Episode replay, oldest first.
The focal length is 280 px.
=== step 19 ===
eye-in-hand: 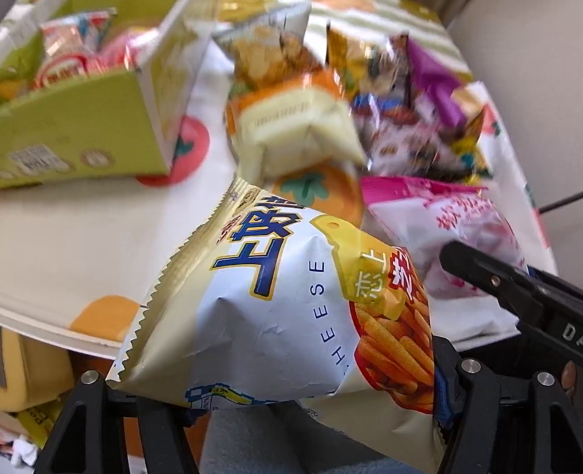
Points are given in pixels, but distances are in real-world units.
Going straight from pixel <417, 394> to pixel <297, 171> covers 8.7 inches.
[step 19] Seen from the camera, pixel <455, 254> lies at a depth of 5.0 inches.
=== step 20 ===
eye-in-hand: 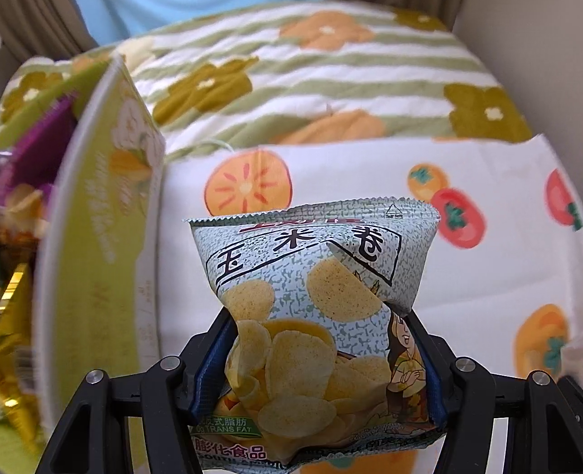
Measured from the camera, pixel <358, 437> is 2.6 inches away.
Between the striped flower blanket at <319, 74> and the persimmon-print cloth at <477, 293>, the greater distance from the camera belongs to the striped flower blanket.
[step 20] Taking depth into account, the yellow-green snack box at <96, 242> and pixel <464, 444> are 7.0 inches apart.
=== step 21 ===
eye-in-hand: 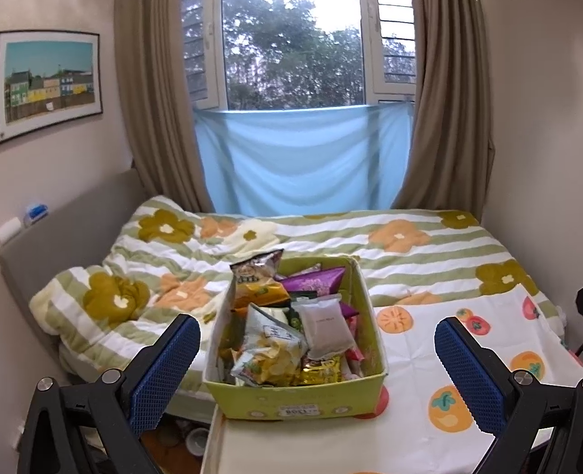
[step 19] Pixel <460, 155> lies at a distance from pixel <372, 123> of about 4.1 inches.
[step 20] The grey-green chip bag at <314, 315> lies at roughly 2.9 inches from the camera.
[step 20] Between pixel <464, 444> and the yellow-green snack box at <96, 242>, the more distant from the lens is the yellow-green snack box at <96, 242>.
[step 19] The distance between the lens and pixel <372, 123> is 8.5 inches.
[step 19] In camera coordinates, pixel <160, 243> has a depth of 8.4 inches.
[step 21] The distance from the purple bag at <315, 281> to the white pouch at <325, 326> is 4.5 inches.
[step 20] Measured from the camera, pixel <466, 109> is 20.1 inches away.
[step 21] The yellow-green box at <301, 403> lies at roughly 13.0 inches from the camera.
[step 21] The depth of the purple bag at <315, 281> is 19.9 inches.
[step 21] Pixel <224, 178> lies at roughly 68.7 inches from the camera.
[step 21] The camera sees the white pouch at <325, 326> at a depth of 15.9 inches.
